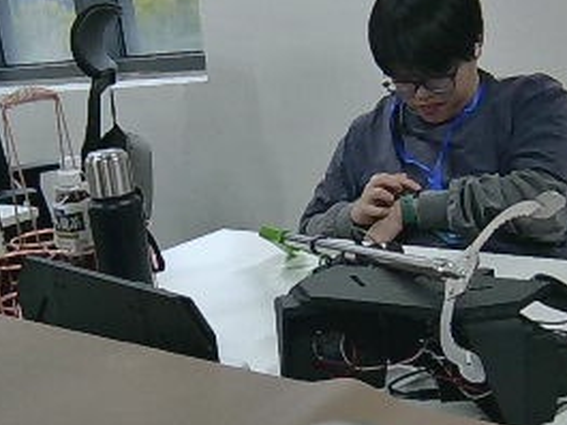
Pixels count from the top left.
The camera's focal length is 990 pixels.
[INFO] farther from camera (the point at (103,383) vs the point at (480,163)): the point at (480,163)
[INFO] camera range to the point at (294,304): 1.008 metres
[INFO] the point at (264,344) depth value: 1.235 metres
[INFO] the point at (294,302) distance to camera: 1.008 metres
[INFO] sensor-to-point at (118,383) distance: 0.871 metres
[INFO] distance camera to the point at (349,163): 2.013 metres
